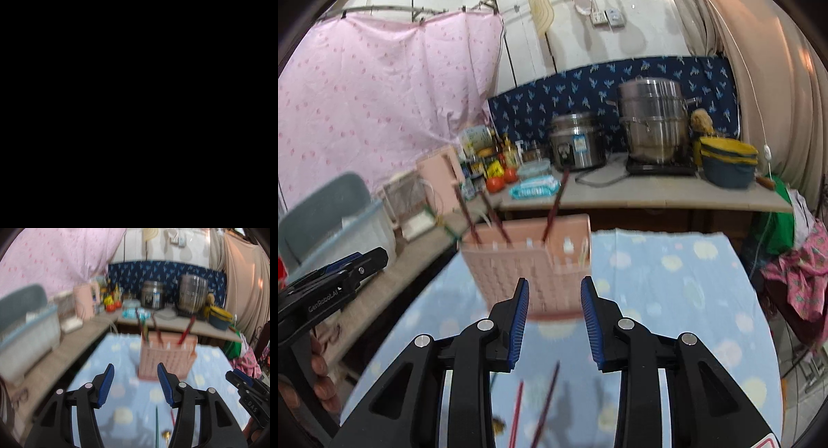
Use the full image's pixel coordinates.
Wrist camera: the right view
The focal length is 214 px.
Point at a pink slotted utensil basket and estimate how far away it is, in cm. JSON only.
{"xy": [532, 262], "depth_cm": 26.6}
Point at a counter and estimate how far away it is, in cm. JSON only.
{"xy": [656, 196], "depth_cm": 58.0}
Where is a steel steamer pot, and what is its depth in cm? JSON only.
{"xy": [652, 120], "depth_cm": 60.9}
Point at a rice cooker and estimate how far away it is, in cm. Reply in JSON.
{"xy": [577, 141], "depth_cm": 84.1}
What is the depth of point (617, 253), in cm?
43.1
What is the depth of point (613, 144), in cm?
108.4
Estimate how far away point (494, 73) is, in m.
1.094
